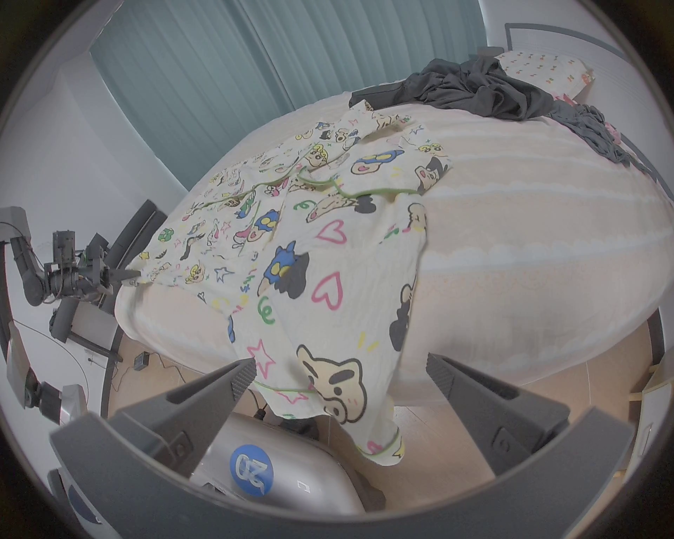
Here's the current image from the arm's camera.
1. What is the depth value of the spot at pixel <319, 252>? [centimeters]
11.8 centimeters
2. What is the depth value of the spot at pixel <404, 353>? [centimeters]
9.9 centimeters
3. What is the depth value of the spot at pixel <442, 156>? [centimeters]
16.9 centimeters
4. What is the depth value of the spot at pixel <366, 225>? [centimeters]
12.4 centimeters
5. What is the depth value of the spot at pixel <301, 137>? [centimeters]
36.0 centimeters
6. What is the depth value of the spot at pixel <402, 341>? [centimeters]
9.6 centimeters
